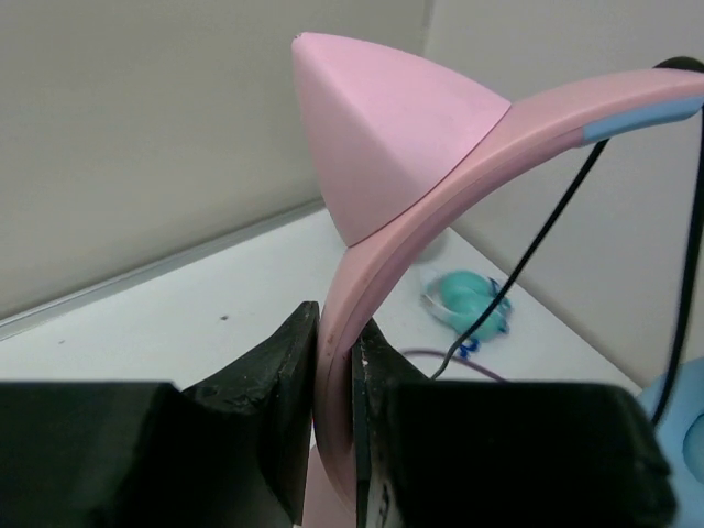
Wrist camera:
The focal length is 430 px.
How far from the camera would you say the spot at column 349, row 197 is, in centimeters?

10.4

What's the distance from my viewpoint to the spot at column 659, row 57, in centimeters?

55.4

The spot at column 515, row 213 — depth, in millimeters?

837

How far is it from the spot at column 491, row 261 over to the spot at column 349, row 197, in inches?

34.0

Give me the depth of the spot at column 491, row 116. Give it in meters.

0.094

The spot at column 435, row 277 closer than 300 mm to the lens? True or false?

False

